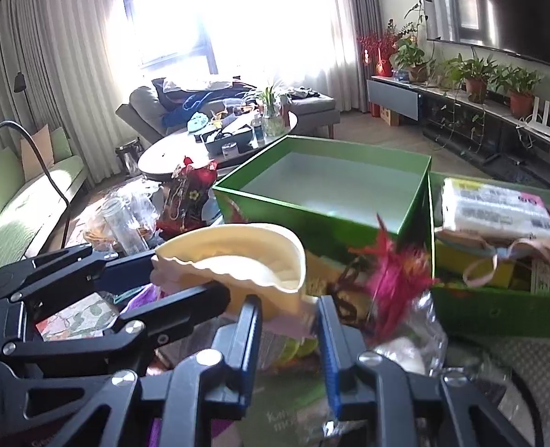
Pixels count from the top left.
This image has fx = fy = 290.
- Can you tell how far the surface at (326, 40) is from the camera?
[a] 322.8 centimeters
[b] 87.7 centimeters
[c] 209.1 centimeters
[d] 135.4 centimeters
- c
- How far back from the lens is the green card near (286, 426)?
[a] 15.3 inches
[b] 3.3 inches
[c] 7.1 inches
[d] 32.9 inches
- c
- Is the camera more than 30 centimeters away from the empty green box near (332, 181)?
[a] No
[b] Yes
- b
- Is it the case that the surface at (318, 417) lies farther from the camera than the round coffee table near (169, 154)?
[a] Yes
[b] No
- b
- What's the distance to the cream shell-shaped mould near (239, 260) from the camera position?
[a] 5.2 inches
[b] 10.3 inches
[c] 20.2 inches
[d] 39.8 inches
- a
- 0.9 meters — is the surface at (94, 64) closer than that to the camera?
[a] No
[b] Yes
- a
